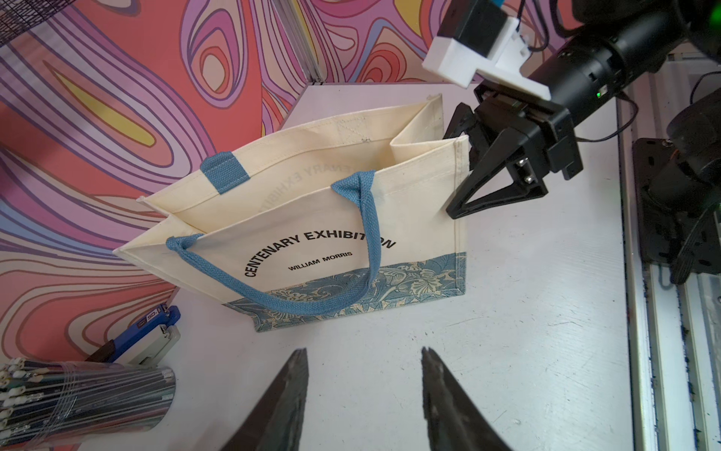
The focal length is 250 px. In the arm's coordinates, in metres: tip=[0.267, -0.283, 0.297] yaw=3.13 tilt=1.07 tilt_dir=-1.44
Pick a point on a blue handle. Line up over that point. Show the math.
Blue handle: pixel (354, 186)
Spot straight below the gripper: (419, 389)
Gap right in the picture ≈ -0.017 m
Gap up in the picture ≈ 0.122 m
Picture right, in the arm's axes = (cos(yaw), sin(yaw)) = (cos(3.13), sin(3.13)) = (-1.000, 0.012)
Picture up, in the arm's axes = (-sin(yaw), cos(yaw)) = (-0.012, -1.000)
Move = gap right × picture right + gap up × picture up = -0.017 × (-1.000, 0.012) + 0.122 × (-0.012, -1.000) = (0.016, -0.122) m
Target = tip + move = (0.267, -0.283) + (0.016, -0.122) = (0.283, -0.405) m
Distance to move = √(0.016² + (-0.122)²) = 0.123 m
Already lined up (within 0.02 m)? 0.123 ≥ 0.02, so no
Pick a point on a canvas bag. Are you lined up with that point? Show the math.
Canvas bag: pixel (309, 229)
Spot straight below the gripper: (419, 389)
Gap right in the picture ≈ -0.072 m
Gap up in the picture ≈ 0.115 m
Picture right, in the arm's axes = (cos(yaw), sin(yaw)) = (cos(3.13), sin(3.13)) = (-1.000, 0.012)
Picture up, in the arm's axes = (-sin(yaw), cos(yaw)) = (-0.012, -1.000)
Move = gap right × picture right + gap up × picture up = -0.072 × (-1.000, 0.012) + 0.115 × (-0.012, -1.000) = (0.071, -0.116) m
Target = tip + move = (0.267, -0.283) + (0.071, -0.116) = (0.338, -0.399) m
Distance to move = √(0.071² + (-0.116)²) = 0.136 m
Lined up (within 0.02 m)? 0.136 ≥ 0.02, so no
